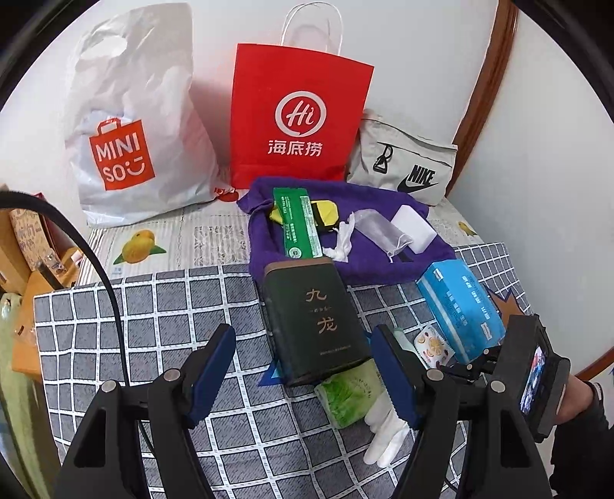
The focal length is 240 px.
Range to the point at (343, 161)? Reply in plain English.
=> The point at (343, 161) lies at roughly 42.3 cm from the camera.
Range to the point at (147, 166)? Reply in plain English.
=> The point at (147, 166) lies at roughly 23.8 cm from the camera.
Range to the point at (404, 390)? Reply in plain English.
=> The point at (404, 390) lies at roughly 7.1 cm from the camera.
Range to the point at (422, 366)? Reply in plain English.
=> The point at (422, 366) lies at roughly 7.8 cm from the camera.
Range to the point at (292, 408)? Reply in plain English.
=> The point at (292, 408) lies at roughly 20.3 cm from the camera.
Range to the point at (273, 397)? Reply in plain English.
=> The point at (273, 397) lies at roughly 20.9 cm from the camera.
